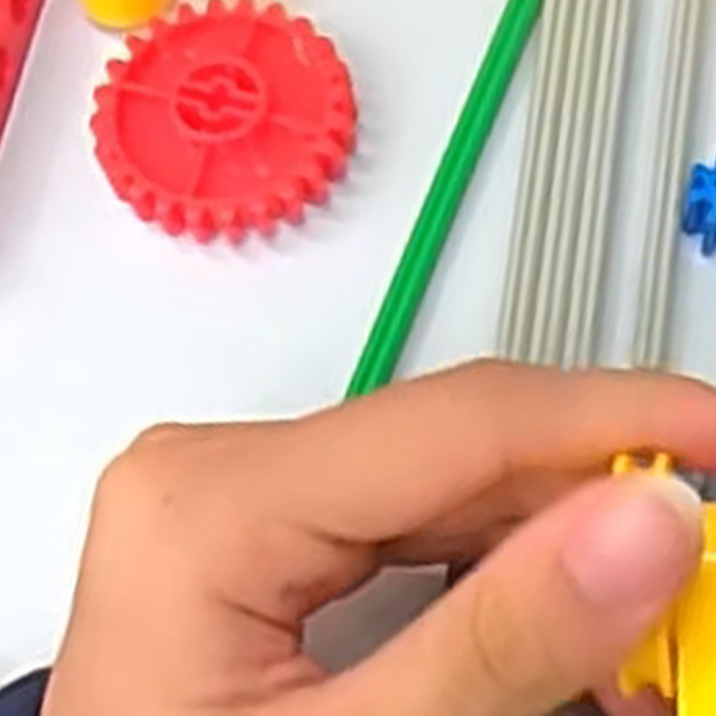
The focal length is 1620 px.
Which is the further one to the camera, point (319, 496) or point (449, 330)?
point (449, 330)

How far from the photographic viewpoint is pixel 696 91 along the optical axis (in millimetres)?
322

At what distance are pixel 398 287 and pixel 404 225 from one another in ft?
0.05

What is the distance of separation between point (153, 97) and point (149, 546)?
0.14 meters

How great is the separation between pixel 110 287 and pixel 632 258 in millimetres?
103

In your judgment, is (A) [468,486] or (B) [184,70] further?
(B) [184,70]

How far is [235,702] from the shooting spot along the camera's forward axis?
210mm

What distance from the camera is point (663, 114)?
1.053 ft

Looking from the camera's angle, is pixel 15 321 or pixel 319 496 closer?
pixel 319 496

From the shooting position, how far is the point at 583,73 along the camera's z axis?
32.5 centimetres

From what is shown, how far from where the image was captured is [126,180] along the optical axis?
1.044ft

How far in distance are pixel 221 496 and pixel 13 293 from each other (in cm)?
13.7

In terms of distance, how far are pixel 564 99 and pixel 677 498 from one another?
152 mm

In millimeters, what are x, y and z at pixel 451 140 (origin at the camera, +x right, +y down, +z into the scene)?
(19, -43, 323)

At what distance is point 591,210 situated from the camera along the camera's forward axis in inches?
12.42

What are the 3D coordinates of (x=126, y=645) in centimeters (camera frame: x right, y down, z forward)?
(-2.9, 3.7, 21.1)

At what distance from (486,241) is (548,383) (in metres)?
0.10

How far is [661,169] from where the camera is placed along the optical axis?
31.7 cm

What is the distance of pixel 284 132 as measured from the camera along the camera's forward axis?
1.036 ft

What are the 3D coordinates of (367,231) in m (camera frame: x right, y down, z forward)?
(0.002, -0.025, 0.321)

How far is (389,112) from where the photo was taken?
328 mm
